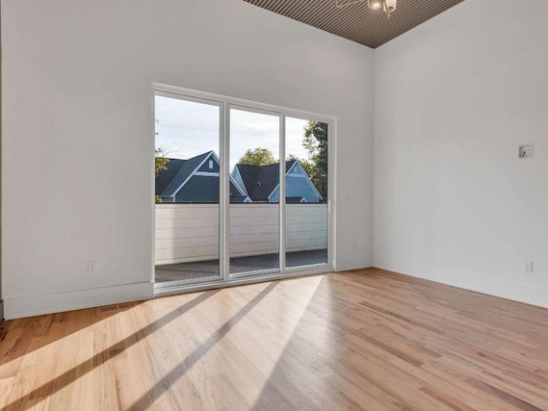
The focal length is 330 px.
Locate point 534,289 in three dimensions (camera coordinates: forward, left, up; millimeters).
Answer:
(3306, -2737, -882)

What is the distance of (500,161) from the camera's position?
3623mm

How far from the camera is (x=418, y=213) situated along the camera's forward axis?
14.9 ft

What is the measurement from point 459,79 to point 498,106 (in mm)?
644

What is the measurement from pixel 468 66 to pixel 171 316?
14.5ft

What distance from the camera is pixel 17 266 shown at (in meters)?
3.03

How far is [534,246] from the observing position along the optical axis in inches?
131

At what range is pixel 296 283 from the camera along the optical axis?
4.22 meters

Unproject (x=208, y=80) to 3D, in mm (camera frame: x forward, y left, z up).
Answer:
(3923, 776, 1494)

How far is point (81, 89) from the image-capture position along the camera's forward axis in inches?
129

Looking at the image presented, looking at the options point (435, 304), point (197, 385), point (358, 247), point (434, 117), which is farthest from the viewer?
point (358, 247)

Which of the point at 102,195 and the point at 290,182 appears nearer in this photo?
the point at 102,195

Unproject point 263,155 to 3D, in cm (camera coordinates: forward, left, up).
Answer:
(442, 14, 68)

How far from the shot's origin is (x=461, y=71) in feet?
13.2

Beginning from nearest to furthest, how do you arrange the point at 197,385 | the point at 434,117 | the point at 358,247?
the point at 197,385 < the point at 434,117 < the point at 358,247

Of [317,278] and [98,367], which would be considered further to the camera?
[317,278]

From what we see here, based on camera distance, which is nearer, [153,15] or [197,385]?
[197,385]

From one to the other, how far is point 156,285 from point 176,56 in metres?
2.60

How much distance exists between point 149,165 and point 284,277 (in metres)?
2.25

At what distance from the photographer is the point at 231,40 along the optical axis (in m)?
4.06

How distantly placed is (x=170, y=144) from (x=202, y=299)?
179cm

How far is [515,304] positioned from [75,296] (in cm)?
448

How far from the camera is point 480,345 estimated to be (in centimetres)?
238
